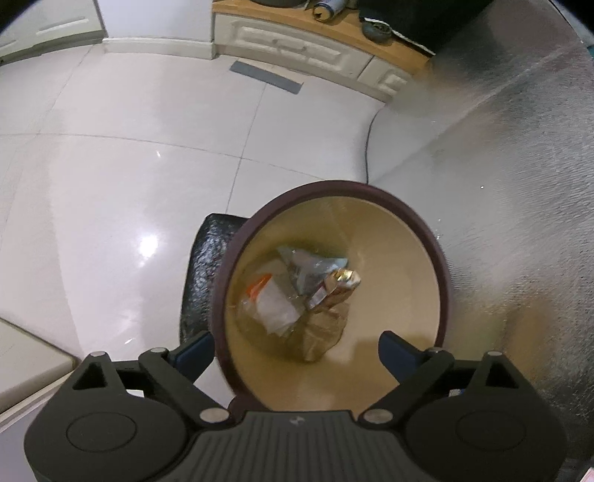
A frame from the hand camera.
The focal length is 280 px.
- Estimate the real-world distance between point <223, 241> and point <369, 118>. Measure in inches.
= 27.9
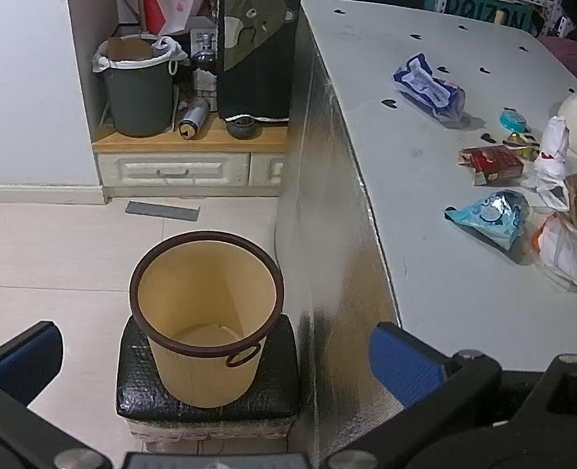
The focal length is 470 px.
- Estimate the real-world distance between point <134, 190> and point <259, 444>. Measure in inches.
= 37.2
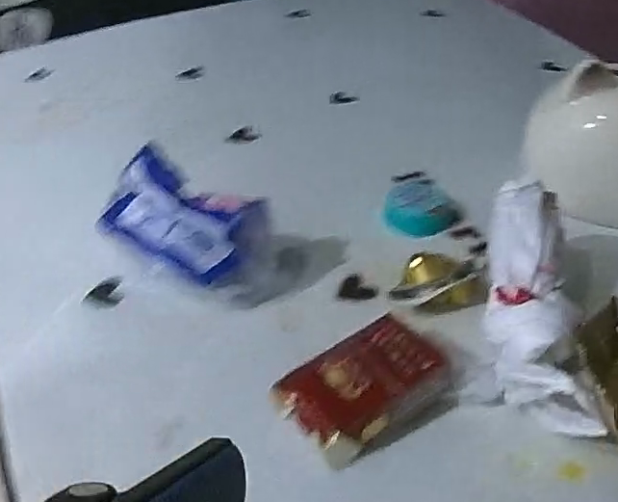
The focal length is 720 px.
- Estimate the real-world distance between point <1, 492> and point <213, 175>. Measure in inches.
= 36.4
